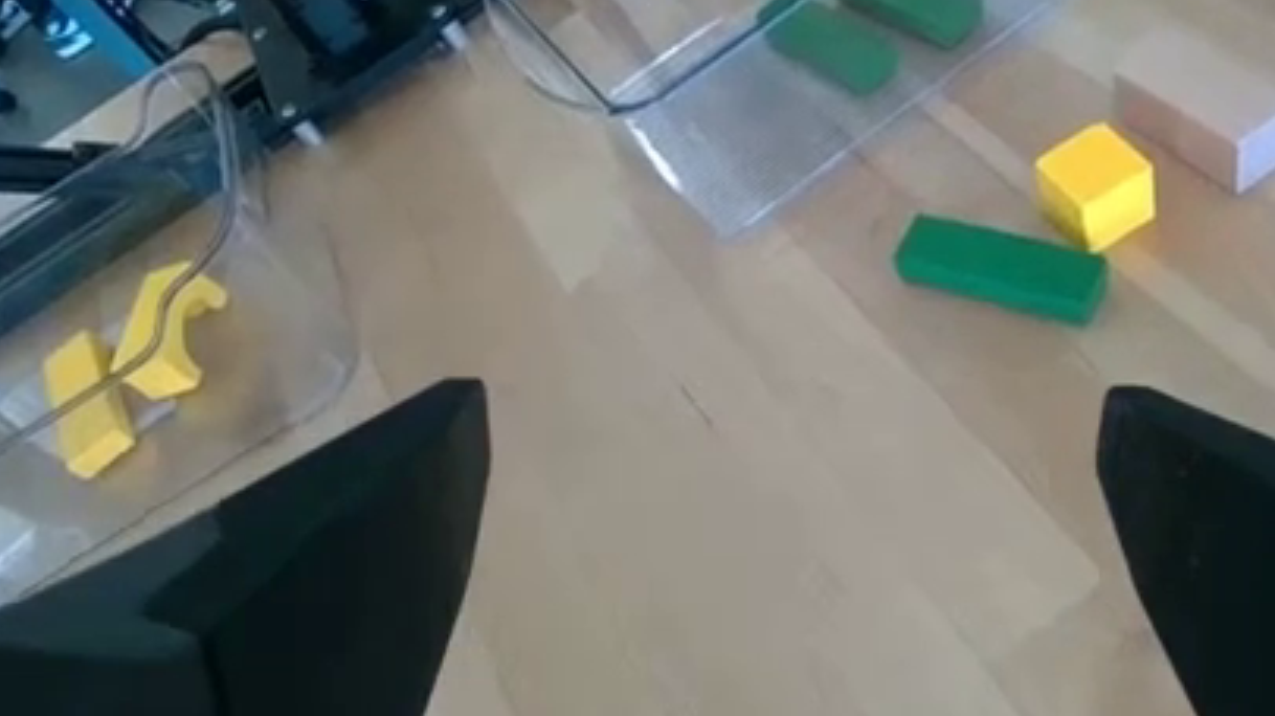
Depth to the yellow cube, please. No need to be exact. 0.36 m
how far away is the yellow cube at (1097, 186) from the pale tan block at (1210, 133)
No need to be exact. 0.05 m
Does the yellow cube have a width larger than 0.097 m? nope
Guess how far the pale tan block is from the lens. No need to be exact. 0.36 m
